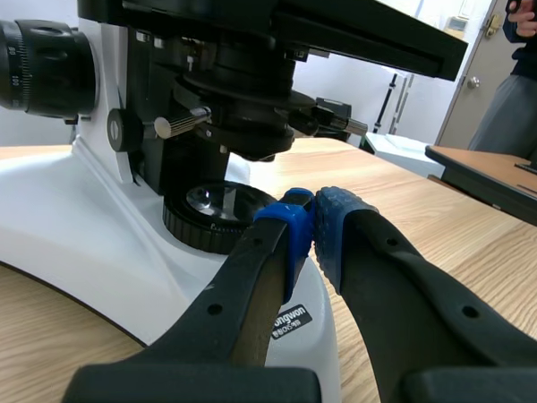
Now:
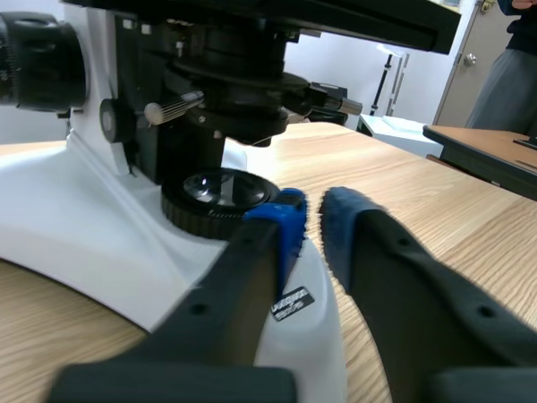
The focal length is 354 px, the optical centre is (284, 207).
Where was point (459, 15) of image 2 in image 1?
[465, 44]
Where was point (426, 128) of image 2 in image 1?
[428, 148]
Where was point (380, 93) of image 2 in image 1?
[384, 111]
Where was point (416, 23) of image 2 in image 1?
[424, 50]
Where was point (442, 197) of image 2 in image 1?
[443, 218]
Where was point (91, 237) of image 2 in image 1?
[91, 245]
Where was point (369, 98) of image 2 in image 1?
[372, 116]
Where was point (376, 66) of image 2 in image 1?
[381, 85]
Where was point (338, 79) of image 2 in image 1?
[343, 96]
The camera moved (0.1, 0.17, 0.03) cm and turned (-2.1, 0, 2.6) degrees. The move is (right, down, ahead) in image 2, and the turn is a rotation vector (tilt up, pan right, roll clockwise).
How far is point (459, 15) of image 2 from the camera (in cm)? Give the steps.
Match in image 1: (465, 44)
Lens distortion: small
Corrected for the turn = (465, 44) rotated by (2.1, 0, -2.6) degrees = (460, 20)
Shift in y = 20 - 15 = 5 px, too small to triangulate
Depth ≈ 14.5 cm
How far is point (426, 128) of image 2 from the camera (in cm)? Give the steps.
Match in image 1: (428, 148)
Lens distortion: small
Corrected for the turn = (428, 148) rotated by (2.1, 0, -2.6) degrees = (426, 128)
Shift in x = 426 - 426 = 0 px, too small to triangulate
Depth ≈ 93.6 cm
